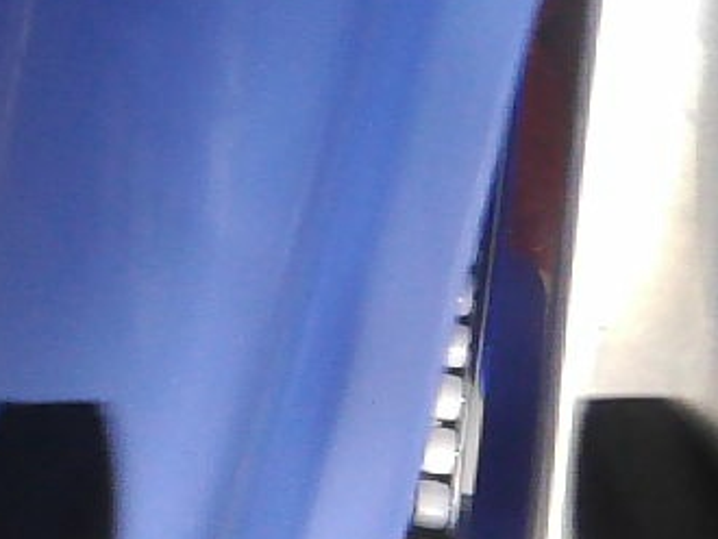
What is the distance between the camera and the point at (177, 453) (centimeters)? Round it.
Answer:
I'd say 21 cm.
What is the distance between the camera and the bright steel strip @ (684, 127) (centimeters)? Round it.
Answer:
I'd say 22 cm.
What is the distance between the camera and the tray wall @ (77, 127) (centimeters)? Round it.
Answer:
I'd say 21 cm.
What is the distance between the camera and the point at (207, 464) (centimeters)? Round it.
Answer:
I'd say 21 cm.
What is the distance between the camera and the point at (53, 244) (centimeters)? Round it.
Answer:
I'd say 21 cm.
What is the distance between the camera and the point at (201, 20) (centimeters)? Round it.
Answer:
I'd say 21 cm.
